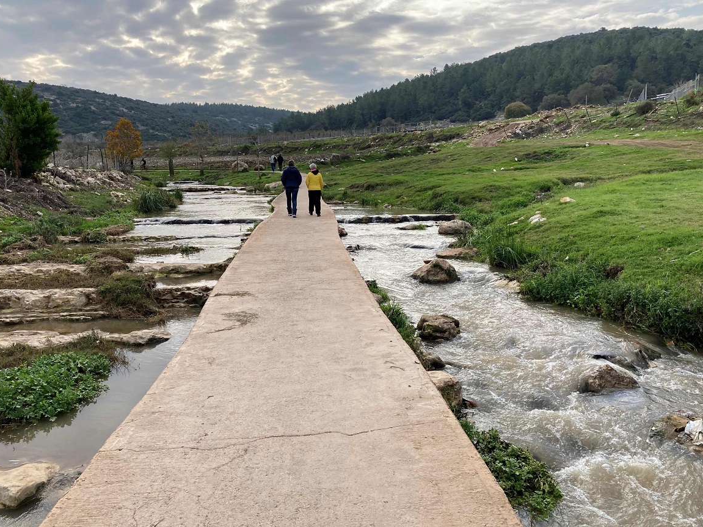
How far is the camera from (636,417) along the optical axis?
5.58 metres

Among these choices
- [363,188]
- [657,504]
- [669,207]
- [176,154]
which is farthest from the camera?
[176,154]

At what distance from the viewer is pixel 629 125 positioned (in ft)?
125

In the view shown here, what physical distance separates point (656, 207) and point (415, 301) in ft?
23.0

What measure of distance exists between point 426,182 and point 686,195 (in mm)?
14987

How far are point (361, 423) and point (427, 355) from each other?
3233mm

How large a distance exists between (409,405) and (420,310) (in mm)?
5815

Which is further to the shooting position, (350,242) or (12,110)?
(12,110)

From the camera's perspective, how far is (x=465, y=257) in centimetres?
1385

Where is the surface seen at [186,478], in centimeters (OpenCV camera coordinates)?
(-94, 122, 299)

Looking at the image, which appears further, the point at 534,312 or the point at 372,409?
the point at 534,312

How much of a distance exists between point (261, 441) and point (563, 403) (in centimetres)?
394

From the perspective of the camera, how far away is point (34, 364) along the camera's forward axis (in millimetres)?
6038

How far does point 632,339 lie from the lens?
7852mm

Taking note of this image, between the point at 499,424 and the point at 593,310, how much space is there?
4593mm

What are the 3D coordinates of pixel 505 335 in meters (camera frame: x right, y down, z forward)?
(2.38, 1.11, 8.19)

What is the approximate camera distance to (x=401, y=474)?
303cm

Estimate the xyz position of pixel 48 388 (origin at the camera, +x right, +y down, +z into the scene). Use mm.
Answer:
(-3220, 1324, 5582)

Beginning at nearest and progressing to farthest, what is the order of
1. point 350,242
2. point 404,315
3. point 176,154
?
point 404,315 → point 350,242 → point 176,154

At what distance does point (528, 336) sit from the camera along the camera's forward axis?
8.10 m

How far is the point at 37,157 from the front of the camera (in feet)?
70.7

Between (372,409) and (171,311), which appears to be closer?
(372,409)

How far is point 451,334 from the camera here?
26.3 ft
